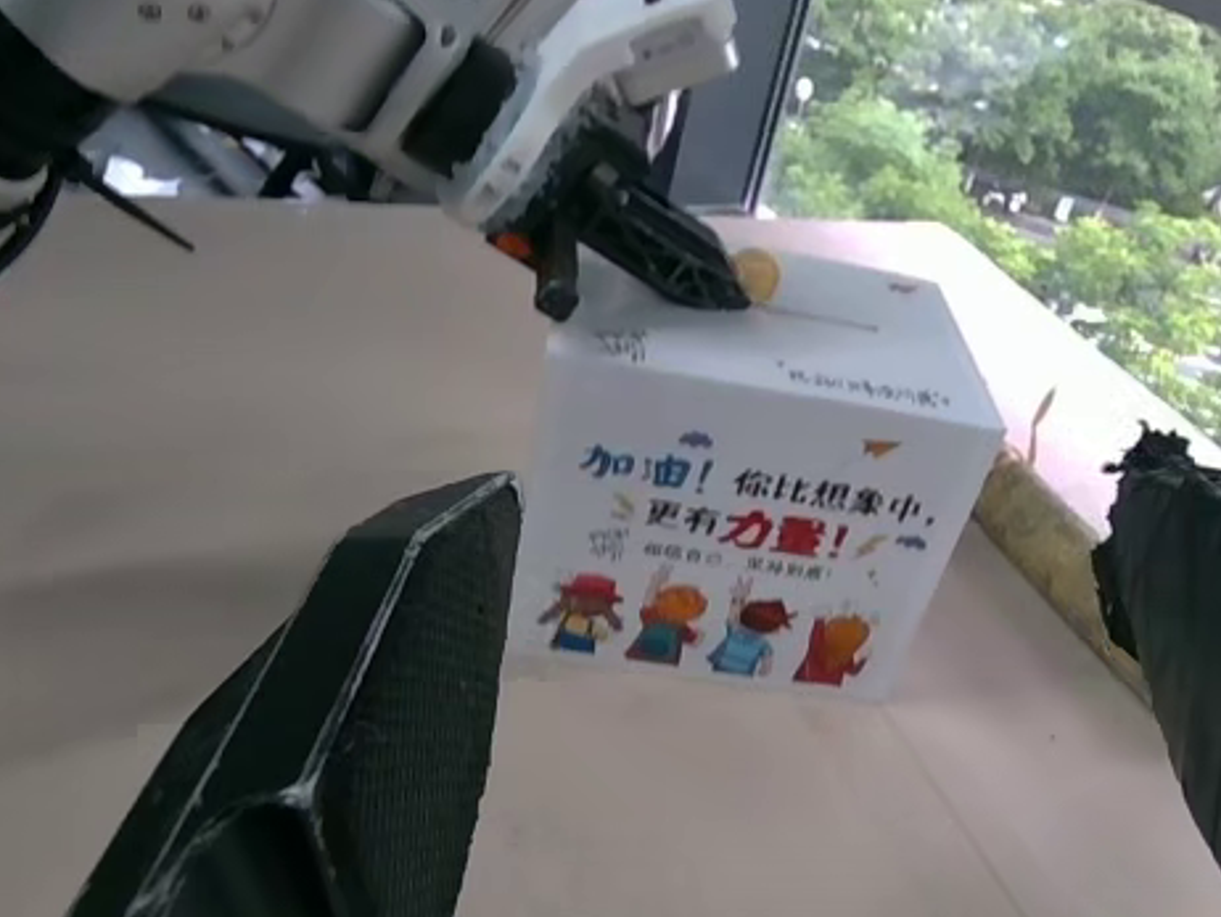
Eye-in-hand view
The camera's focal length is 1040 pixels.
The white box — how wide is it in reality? About 16.5 centimeters.
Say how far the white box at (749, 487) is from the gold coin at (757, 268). About 9.7 centimeters.
